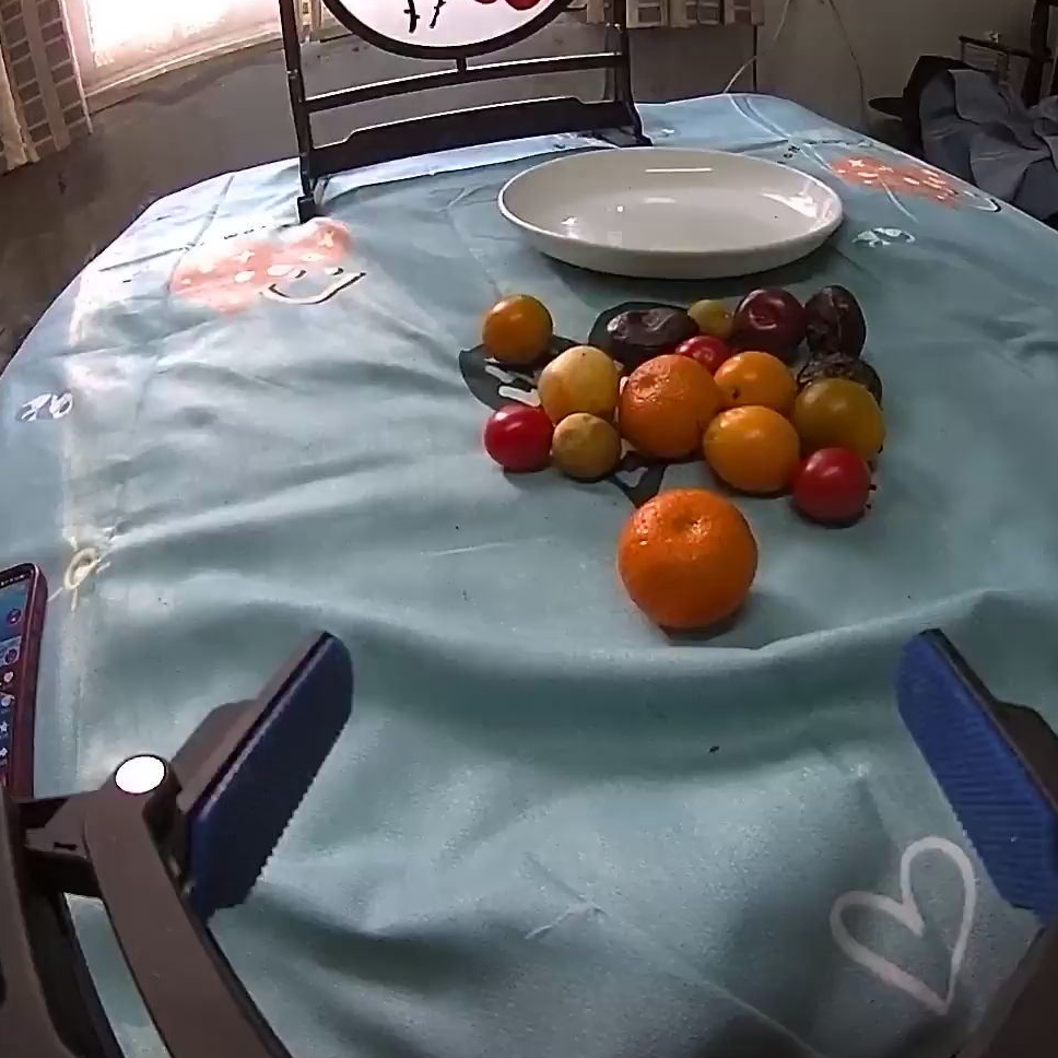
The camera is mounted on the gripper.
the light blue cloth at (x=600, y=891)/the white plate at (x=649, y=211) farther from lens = white plate
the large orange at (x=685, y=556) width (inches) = 1.8
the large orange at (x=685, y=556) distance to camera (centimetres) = 20.7
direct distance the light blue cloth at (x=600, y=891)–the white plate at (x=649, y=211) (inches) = 19.2
